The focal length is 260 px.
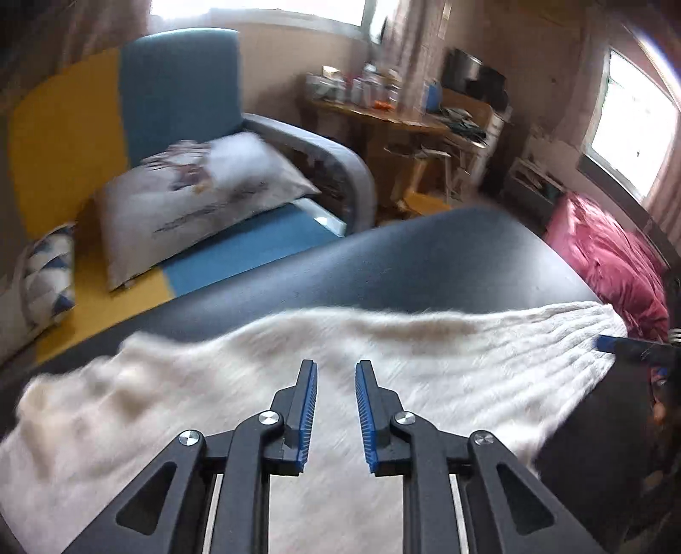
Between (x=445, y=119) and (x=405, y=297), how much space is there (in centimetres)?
147.4

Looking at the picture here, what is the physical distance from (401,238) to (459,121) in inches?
58.11

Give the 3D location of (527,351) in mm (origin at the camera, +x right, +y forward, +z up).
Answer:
(173, 186, -49)

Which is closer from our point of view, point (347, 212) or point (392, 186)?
point (347, 212)

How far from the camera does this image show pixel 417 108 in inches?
43.05

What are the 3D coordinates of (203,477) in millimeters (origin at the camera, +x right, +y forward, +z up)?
(-40, 57, -54)

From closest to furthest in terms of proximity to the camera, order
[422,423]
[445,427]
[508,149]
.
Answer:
[422,423] < [445,427] < [508,149]

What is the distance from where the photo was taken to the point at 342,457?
115 millimetres

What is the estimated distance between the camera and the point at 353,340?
164mm

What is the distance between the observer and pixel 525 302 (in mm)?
244

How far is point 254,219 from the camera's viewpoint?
0.585 metres

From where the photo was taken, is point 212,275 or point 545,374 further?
point 212,275

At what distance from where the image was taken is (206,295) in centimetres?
20.1

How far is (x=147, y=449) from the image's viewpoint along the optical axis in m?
0.094

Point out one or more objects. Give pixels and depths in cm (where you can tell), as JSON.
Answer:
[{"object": "dark blue-black padded table", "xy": [425, 264], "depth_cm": 26.2}, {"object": "cream knitted sweater", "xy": [383, 362], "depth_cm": 15.9}, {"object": "cluttered wooden desk", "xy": [396, 119], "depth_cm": 78.3}, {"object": "printed cushion", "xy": [200, 200], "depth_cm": 47.7}, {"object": "pink blanket", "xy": [612, 260]}]

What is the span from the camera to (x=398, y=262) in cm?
25.9

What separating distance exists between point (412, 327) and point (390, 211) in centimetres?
99.9

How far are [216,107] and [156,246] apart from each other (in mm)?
472
